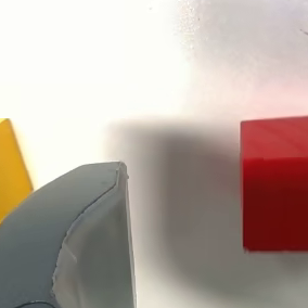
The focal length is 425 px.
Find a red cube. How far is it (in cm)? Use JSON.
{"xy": [301, 182], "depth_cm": 14.4}
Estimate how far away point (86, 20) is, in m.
0.17
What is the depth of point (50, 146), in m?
0.20
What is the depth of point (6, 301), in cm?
7.6
